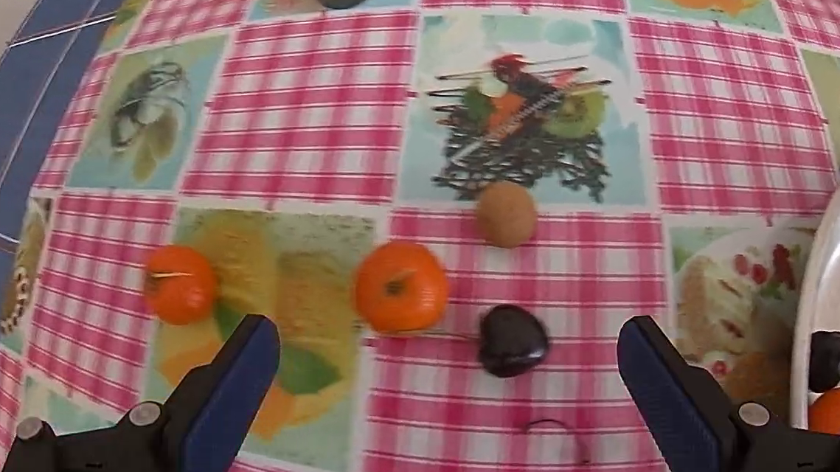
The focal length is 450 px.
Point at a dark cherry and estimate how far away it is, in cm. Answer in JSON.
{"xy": [515, 343], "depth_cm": 15.9}
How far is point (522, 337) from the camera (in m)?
0.160
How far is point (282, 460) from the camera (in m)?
0.163
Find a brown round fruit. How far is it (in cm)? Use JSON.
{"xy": [507, 213], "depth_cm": 17.9}
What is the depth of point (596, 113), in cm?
21.7
